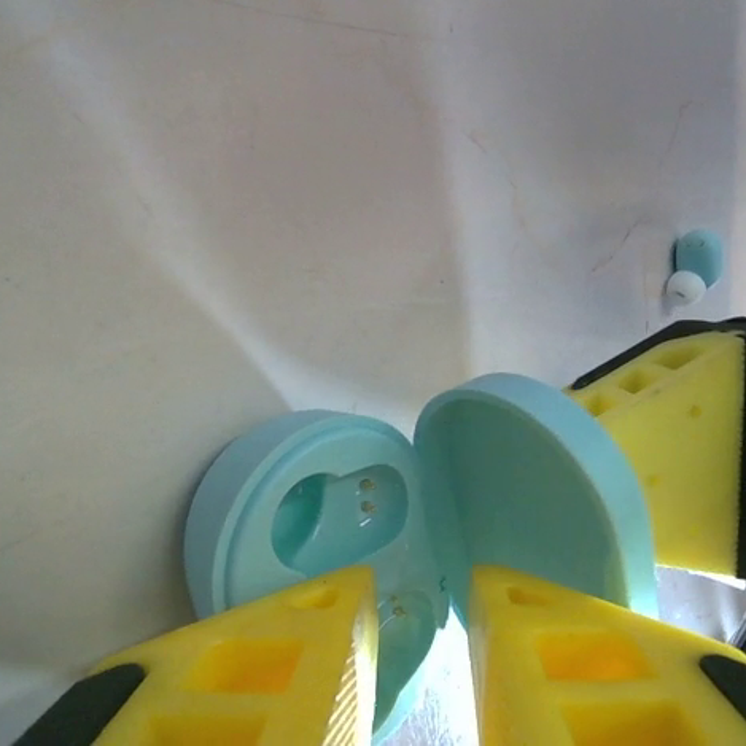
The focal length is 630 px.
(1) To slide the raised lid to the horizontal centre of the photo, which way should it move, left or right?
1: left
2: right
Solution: 1
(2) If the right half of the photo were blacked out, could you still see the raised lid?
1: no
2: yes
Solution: 1
